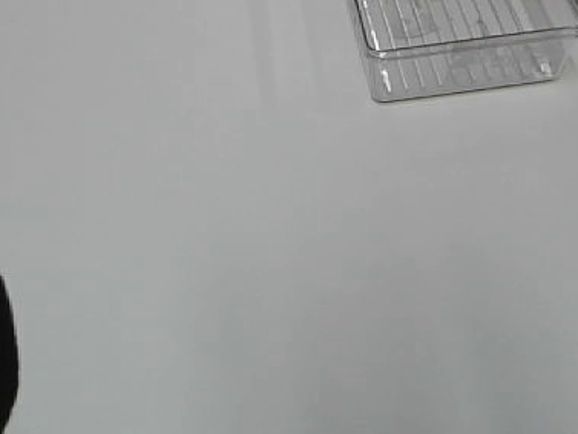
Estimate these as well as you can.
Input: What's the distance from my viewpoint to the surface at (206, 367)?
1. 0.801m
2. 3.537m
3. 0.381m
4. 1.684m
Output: 3
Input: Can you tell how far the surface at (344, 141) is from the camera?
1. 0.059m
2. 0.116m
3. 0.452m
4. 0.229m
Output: 3
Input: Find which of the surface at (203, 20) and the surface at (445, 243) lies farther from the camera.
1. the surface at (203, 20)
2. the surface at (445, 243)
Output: 1
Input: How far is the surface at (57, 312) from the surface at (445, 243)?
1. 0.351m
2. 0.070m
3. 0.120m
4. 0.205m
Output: 4
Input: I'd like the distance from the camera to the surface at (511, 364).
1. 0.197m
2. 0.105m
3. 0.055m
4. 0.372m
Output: 4
